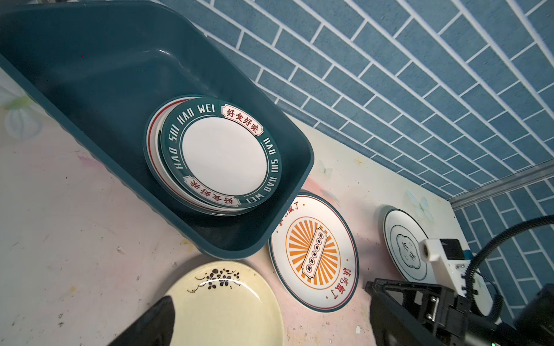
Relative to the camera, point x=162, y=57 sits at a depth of 14.5 in.
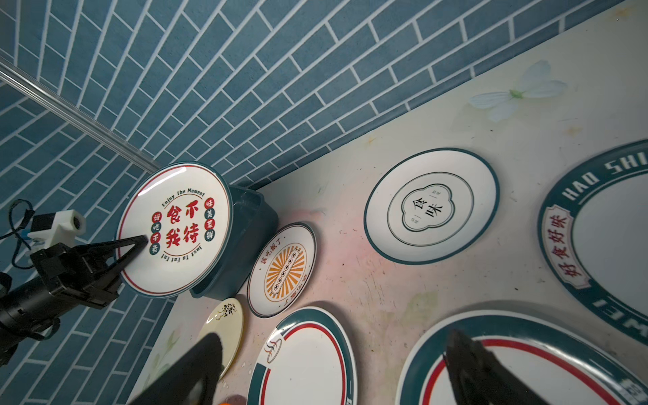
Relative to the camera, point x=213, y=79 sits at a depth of 20.6 in.
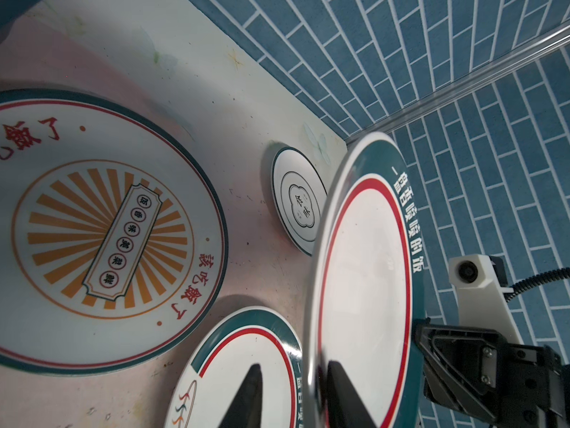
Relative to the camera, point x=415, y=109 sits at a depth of 27.5 in.
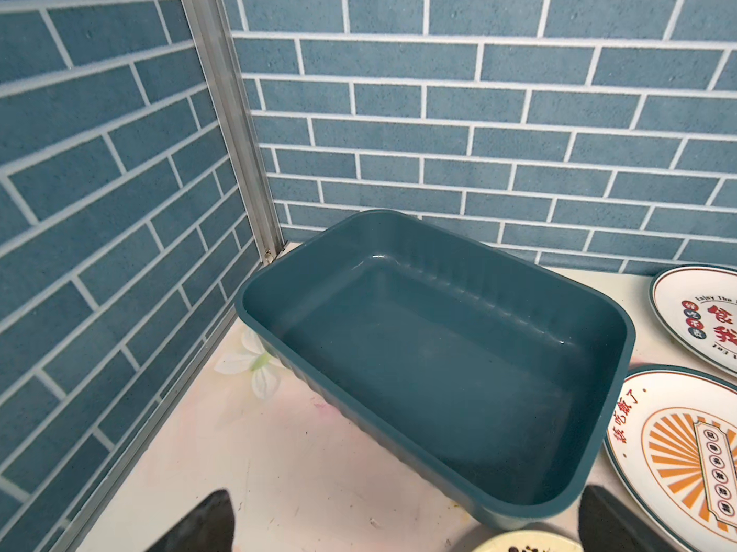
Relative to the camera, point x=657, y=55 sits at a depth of 14.0 in.
